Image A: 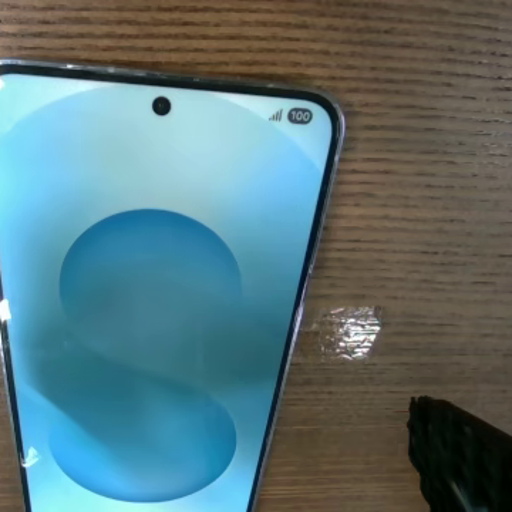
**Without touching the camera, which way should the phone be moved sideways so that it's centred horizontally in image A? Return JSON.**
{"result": "right"}

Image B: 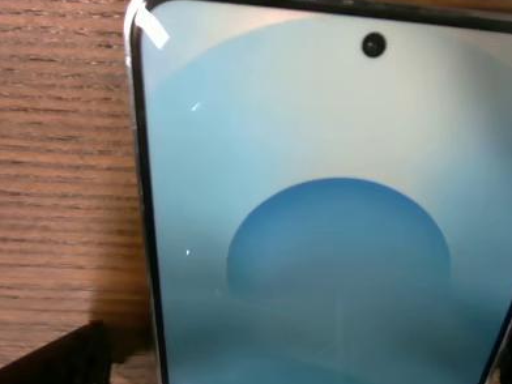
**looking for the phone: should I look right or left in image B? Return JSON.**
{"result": "right"}

